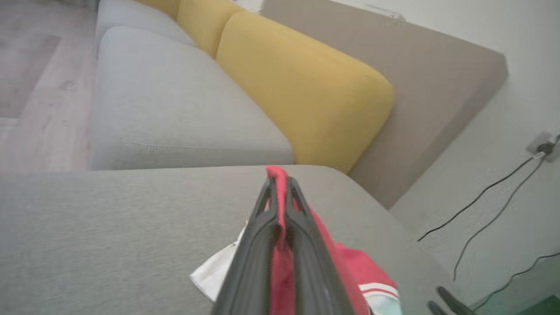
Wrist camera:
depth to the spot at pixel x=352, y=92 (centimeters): 70.1
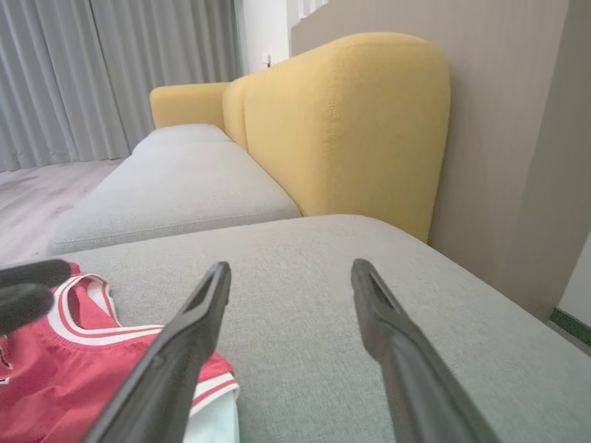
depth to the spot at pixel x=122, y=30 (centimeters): 308.1
